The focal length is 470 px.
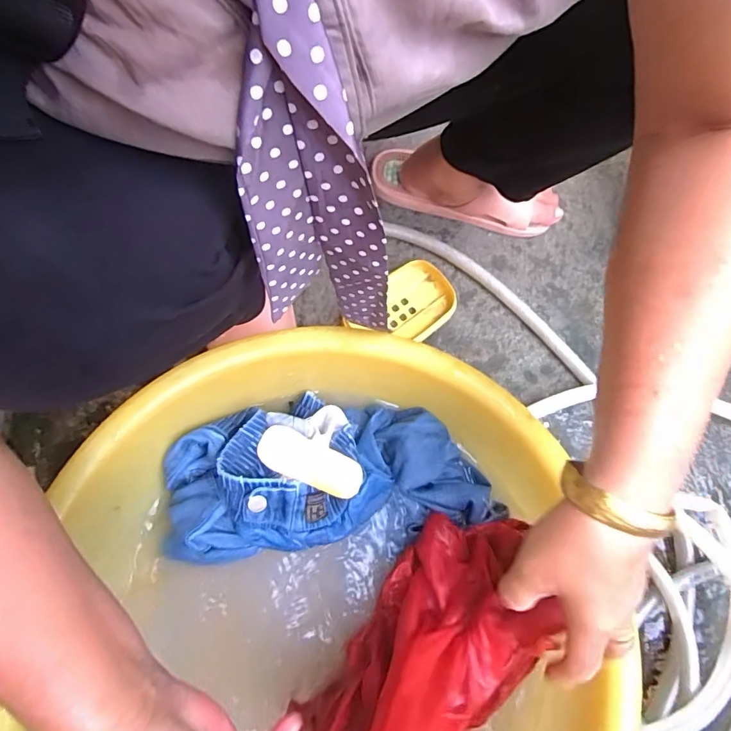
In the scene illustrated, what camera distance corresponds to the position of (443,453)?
1.457 feet

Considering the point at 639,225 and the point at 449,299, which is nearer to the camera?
the point at 639,225

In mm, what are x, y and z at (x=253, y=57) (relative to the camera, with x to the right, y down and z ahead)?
(-38, -105, 161)

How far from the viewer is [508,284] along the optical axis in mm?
645

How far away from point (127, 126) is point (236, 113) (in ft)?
0.131

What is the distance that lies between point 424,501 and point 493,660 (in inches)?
5.46

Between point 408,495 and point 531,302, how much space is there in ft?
1.099

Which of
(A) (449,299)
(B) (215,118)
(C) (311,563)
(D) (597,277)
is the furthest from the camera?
(D) (597,277)

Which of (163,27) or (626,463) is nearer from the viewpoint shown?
(163,27)

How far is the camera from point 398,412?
494 millimetres

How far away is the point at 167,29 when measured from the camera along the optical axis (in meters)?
0.149

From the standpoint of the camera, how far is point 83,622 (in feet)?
0.830

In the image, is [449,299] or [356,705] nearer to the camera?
[356,705]

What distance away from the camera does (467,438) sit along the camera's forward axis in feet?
1.538

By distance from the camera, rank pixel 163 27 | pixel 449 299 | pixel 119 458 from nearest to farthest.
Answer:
pixel 163 27, pixel 119 458, pixel 449 299

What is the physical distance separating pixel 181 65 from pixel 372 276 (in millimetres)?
157

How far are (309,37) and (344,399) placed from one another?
0.377 metres

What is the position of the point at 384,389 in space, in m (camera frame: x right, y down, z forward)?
(0.019, 0.024, 0.481)

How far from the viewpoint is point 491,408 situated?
426 millimetres

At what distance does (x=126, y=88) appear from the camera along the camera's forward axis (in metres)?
0.159

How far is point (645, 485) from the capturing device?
0.841 ft

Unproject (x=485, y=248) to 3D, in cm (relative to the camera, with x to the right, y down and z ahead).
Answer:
(16.9, -16.4, 66.4)

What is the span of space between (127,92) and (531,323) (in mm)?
557
